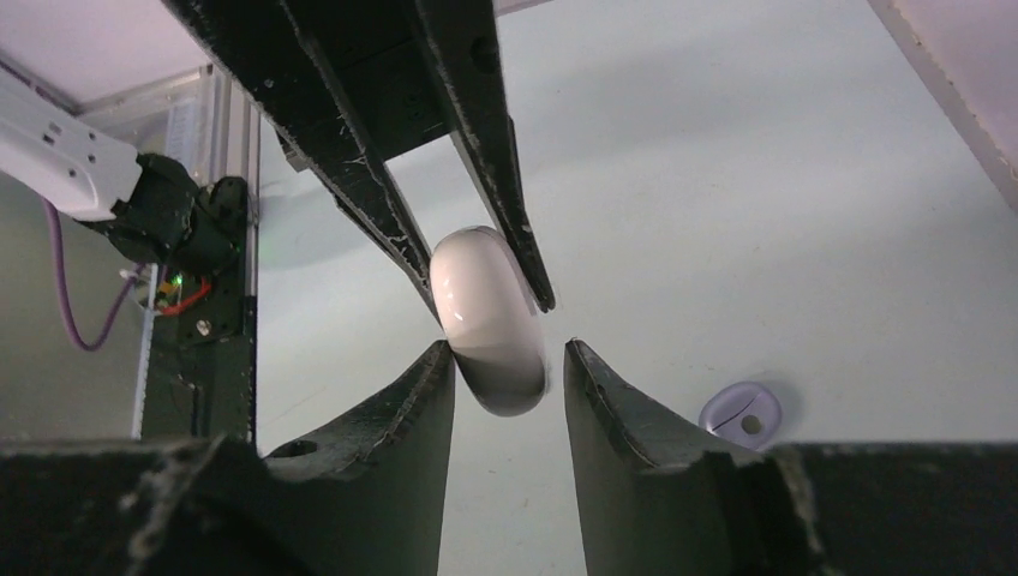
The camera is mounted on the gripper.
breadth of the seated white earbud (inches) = 1
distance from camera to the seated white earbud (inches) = 5
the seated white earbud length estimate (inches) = 2
